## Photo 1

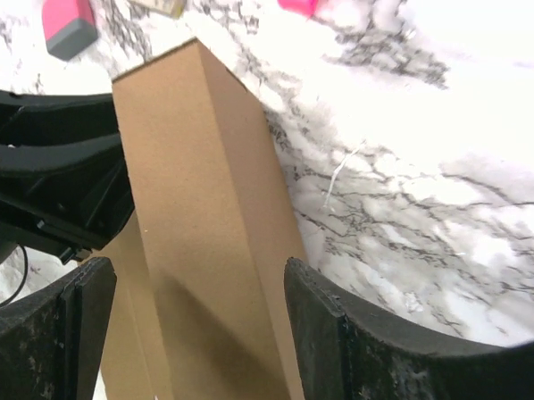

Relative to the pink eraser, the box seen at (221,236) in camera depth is closer.
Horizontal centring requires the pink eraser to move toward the right.
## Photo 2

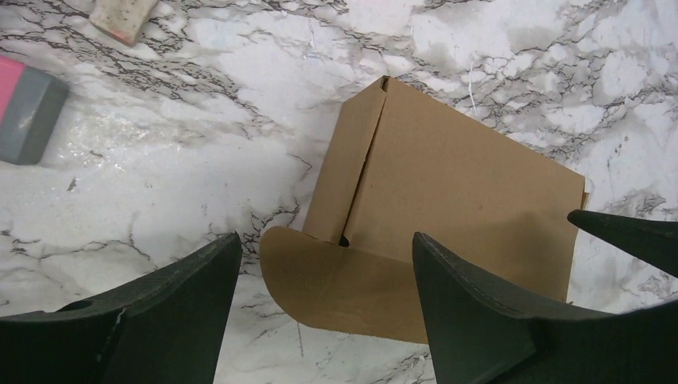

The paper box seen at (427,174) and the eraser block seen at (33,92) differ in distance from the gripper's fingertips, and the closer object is the paper box.
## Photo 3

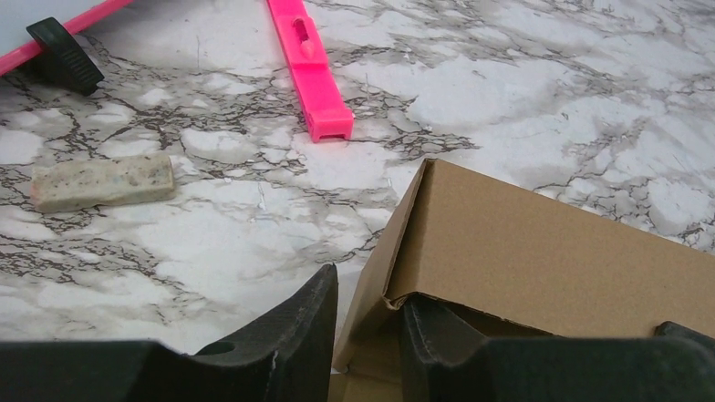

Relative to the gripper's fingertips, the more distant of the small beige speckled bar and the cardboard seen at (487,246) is the small beige speckled bar.
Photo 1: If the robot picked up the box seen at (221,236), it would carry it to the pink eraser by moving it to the left in the frame.
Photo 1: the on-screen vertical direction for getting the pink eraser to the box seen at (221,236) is down
